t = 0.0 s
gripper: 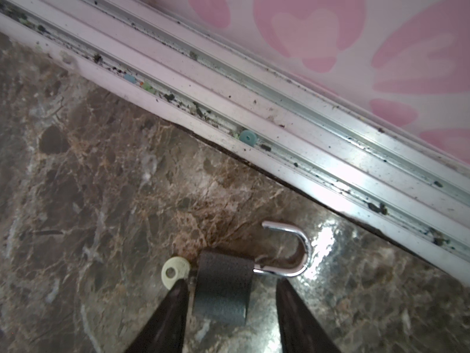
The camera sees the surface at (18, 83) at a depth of 110 mm.
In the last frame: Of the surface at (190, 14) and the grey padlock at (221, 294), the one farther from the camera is the surface at (190, 14).
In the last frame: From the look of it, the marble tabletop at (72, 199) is 112 mm from the camera.
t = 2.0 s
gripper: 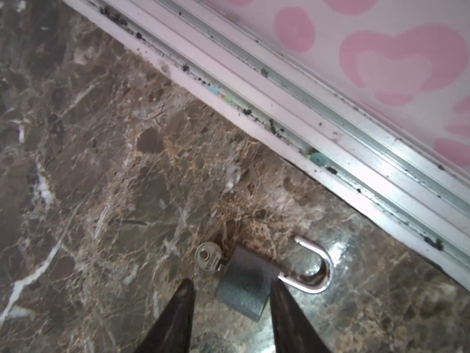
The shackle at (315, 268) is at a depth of 121 mm.
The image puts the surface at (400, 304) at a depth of 119 mm.
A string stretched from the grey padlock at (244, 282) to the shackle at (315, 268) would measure 44 mm.
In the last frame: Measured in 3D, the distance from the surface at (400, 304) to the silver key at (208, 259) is 117 mm.
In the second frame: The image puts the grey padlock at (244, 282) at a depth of 111 mm.
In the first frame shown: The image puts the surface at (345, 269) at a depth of 112 mm.
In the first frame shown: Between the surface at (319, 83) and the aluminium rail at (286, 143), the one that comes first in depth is the aluminium rail at (286, 143).
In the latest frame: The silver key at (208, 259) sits 122 mm from the camera.
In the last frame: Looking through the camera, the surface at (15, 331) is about 134 mm away.
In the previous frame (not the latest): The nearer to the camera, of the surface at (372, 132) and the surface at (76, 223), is the surface at (76, 223).
